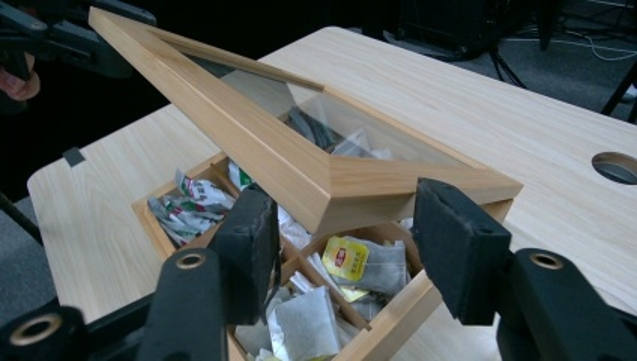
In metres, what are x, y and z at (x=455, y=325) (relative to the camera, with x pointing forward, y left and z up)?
(0.261, -0.111, -0.117)

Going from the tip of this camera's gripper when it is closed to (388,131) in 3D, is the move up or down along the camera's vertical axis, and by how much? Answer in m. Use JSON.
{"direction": "up", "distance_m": 0.053}

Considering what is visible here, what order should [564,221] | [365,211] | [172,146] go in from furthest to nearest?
1. [172,146]
2. [564,221]
3. [365,211]

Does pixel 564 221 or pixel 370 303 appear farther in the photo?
pixel 564 221

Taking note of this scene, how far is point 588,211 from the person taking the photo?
1.039 ft

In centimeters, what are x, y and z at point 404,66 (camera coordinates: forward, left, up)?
(53.9, -14.4, 18.7)

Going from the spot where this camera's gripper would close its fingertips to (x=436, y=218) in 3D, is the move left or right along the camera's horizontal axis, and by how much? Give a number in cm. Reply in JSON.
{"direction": "right", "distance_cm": 2.1}

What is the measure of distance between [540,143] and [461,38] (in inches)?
58.53

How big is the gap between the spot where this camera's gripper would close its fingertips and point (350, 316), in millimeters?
129

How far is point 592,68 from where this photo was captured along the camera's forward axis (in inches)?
59.39

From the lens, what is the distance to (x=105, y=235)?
1.219ft

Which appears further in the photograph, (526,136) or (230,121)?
(526,136)

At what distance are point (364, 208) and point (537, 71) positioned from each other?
1.870 meters

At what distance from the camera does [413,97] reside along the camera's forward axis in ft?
1.568

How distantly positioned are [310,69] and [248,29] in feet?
2.434

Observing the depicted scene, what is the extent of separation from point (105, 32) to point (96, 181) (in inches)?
12.13

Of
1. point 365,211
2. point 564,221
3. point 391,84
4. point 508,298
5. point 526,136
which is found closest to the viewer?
point 508,298

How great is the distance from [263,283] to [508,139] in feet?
1.352

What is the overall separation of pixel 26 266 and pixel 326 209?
4.902ft

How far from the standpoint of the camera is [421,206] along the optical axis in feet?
0.292

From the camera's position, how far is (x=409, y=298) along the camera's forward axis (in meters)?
0.206

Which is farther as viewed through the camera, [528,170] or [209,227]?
[528,170]

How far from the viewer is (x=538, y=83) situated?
1490mm

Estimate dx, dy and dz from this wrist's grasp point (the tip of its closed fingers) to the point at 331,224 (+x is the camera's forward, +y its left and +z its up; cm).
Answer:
(-3.0, 0.5, -0.5)

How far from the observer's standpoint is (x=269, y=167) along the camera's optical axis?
0.087 m

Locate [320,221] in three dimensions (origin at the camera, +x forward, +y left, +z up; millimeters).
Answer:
(78, -1, -10)

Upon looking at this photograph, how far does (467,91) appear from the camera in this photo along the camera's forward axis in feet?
1.555
